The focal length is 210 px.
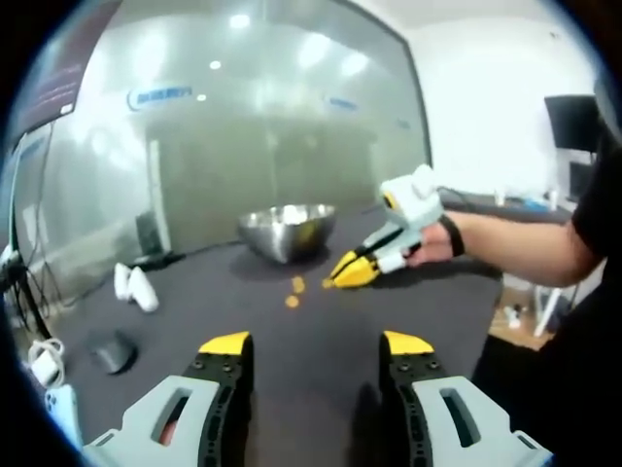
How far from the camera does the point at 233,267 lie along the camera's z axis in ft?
1.263

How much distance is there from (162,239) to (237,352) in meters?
0.673

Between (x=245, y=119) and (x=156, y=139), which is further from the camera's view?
(x=245, y=119)

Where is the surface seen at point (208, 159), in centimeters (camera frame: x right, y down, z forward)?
(-35.9, -25.6, 57.9)

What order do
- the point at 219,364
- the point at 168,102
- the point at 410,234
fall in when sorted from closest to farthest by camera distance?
the point at 219,364
the point at 410,234
the point at 168,102

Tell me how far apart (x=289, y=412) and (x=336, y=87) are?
1086 mm

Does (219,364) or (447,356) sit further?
(447,356)

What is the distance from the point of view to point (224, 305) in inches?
10.06

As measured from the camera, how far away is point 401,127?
1097 mm

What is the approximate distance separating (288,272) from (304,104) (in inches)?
28.40

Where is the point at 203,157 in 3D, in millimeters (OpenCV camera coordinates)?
(-373, -261, 567)

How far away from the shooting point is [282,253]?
0.336 metres

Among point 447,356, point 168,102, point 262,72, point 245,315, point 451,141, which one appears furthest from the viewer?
point 451,141

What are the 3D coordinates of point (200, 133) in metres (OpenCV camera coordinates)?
(-0.383, -0.338, 0.538)

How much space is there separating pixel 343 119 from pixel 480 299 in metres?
0.915

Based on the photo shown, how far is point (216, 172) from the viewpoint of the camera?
607 mm

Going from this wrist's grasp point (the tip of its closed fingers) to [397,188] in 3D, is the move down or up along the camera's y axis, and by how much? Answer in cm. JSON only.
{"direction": "up", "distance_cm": 11.3}

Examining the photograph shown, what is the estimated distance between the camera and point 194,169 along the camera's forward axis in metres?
0.560

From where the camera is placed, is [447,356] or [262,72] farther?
[262,72]

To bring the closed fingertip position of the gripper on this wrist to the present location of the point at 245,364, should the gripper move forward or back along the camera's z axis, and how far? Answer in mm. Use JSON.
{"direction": "back", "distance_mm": 52}

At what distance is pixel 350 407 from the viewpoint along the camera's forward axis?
10.8cm

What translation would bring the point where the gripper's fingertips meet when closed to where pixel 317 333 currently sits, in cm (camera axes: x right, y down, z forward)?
(0.3, 4.8, 7.1)

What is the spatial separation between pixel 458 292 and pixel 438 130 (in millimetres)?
1409

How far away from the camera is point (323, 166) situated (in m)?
0.843

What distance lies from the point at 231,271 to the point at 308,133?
0.648m

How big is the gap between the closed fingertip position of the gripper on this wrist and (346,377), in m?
0.070

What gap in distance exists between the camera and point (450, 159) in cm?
114.5
